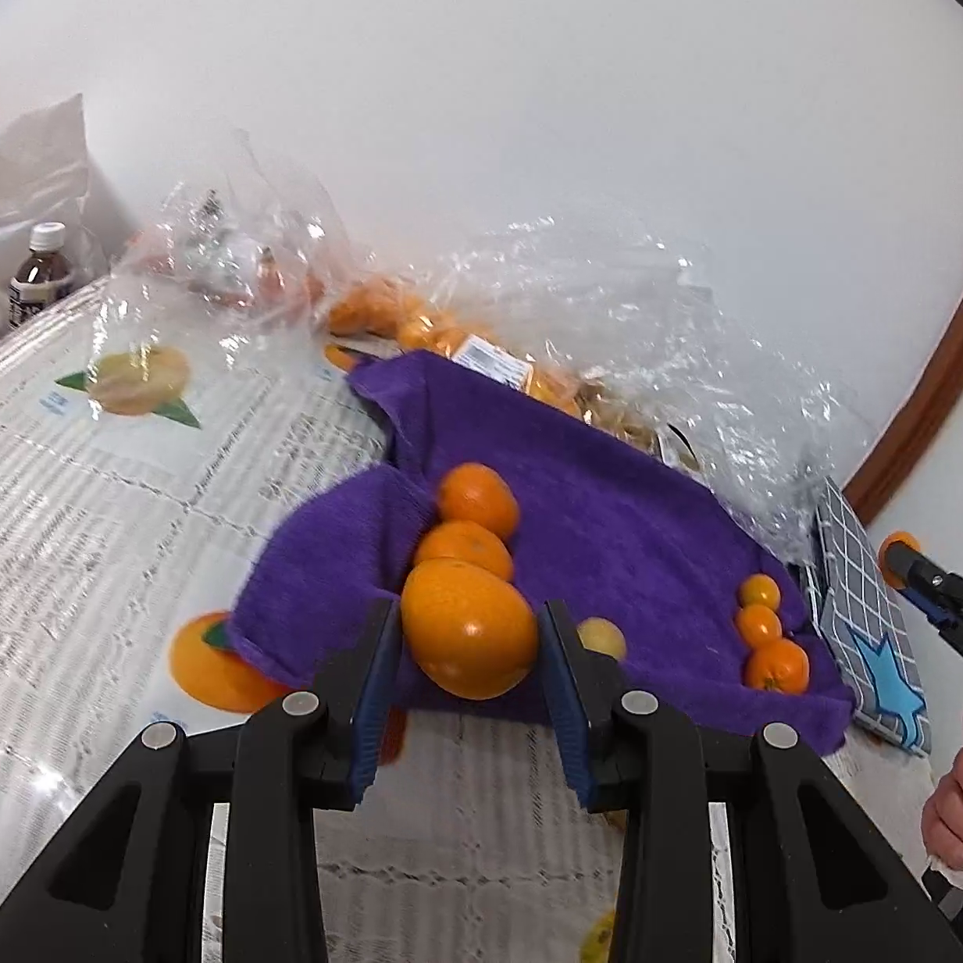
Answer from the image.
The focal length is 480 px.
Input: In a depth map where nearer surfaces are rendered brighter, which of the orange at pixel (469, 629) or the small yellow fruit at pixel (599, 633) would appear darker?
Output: the small yellow fruit
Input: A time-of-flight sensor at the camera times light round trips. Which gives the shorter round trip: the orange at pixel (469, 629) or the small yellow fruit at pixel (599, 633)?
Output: the orange
